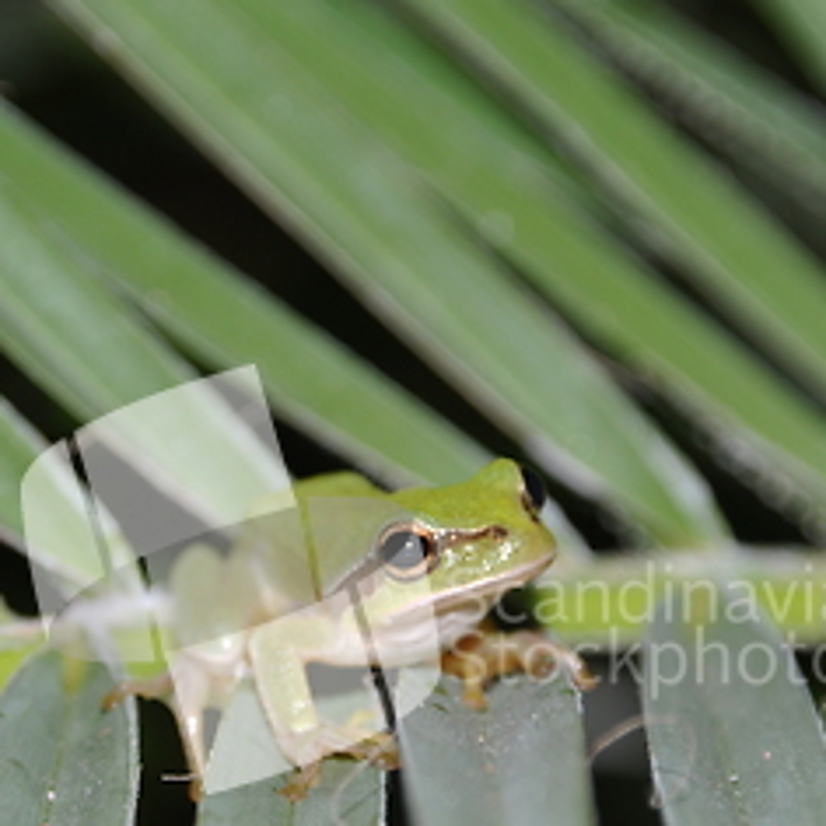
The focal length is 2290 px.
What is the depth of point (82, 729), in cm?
15.6
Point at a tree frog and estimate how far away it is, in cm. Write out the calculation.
Pixel: (355, 603)
Opposite edges: (117, 694), (547, 533)
Apparent span = √((547 − 117)² + (694 − 533)²) = 459 px
Actual span ≈ 3.7 cm
Distance = focal length × actual span / apparent span = 2290 × 3.7 / 459 = 18.5 cm
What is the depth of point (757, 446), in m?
0.192
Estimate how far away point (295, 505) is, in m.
0.188
